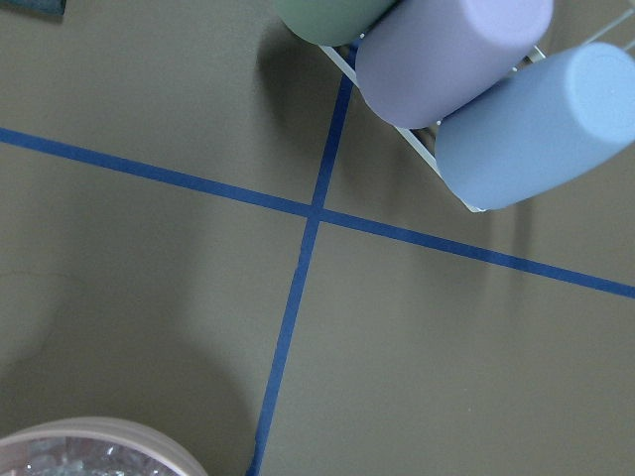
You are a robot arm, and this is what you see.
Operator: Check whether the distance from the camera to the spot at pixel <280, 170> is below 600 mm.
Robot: yes
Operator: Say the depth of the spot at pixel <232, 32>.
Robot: approximately 352 mm
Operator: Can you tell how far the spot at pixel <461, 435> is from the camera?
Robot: approximately 382 mm
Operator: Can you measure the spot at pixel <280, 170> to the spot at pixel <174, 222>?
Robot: approximately 90 mm
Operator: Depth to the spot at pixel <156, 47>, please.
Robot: approximately 345 mm
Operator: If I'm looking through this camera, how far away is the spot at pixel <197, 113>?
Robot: approximately 349 mm
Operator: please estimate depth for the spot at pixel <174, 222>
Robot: approximately 348 mm
